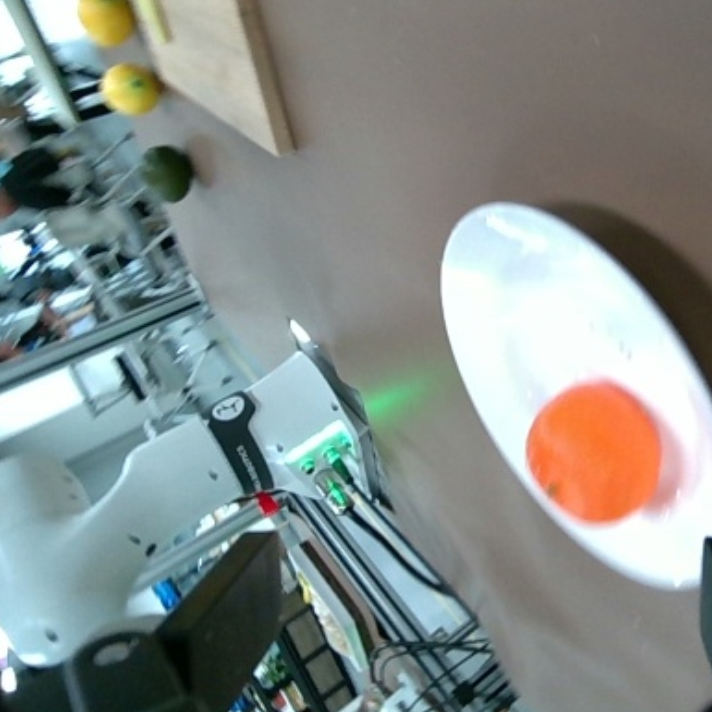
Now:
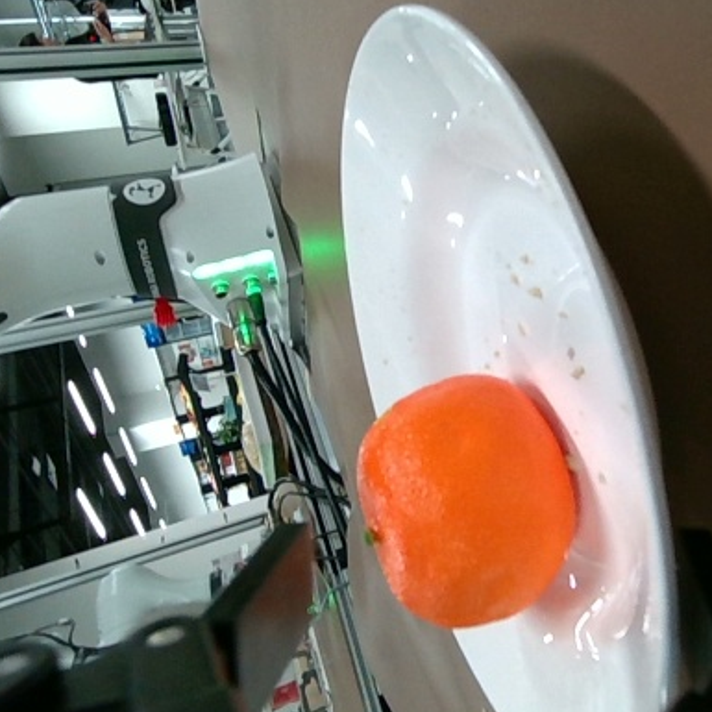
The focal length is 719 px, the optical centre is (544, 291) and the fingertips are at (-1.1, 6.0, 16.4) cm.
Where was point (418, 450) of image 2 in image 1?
[564, 429]
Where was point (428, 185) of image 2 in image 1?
[505, 295]
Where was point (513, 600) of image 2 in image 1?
[637, 496]
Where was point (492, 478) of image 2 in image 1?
[608, 427]
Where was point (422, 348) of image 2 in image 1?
[527, 397]
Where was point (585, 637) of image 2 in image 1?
[677, 497]
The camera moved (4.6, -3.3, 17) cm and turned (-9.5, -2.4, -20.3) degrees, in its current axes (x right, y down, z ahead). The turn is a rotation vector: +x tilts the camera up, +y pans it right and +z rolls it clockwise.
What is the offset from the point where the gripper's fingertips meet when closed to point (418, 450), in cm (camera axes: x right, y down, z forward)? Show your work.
Match in image 1: (564, 429)
Lens distortion: small
Without the rotation = (564, 429) rotated by (9.5, 2.4, 20.3) degrees = (565, 314)
Parallax in x = 565 − 418 = 147 px
Pixels from centre = 565 − 544 = 21 px
Depth = (focal length × move right − pixels from centre × move ahead) / parallax = (719 × 4.6 − 21 × 17) / 147 = (3307.4 − 357) / 147 = 2950.4 / 147 = 20.1 cm
Right of the camera = (x − centre x) × depth / focal length = (418 − 544) × 20.1 / 719 = -3.5 cm
Down from the camera = (y − centre y) × depth / focal length = (450 − 291) × 20.1 / 719 = 4.4 cm
Offset = (right, down, depth) − fingertips = (-3.5, 4.4, 20.1) − (-1.1, 6.0, 16.4) = (-2.4, -1.6, 3.7) cm
Would the fingertips close on that exact spot? no
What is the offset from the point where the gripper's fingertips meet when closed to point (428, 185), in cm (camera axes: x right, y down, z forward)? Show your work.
Match in image 1: (505, 295)
Lens distortion: small
Without the rotation = (505, 295) rotated by (9.5, 2.4, 20.3) degrees = (556, 169)
Parallax in x = 556 − 428 = 128 px
Pixels from centre = 556 − 544 = 12 px
Depth = (focal length × move right − pixels from centre × move ahead) / parallax = (719 × 4.6 − 12 × 17) / 128 = (3307.4 − 204) / 128 = 3103.4 / 128 = 24.2 cm
Right of the camera = (x − centre x) × depth / focal length = (428 − 544) × 24.2 / 719 = -3.9 cm
Down from the camera = (y − centre y) × depth / focal length = (185 − 291) × 24.2 / 719 = -3.6 cm
Offset = (right, down, depth) − fingertips = (-3.9, -3.6, 24.2) − (-1.1, 6.0, 16.4) = (-2.8, -9.6, 7.8) cm
Would the fingertips close on that exact spot? no
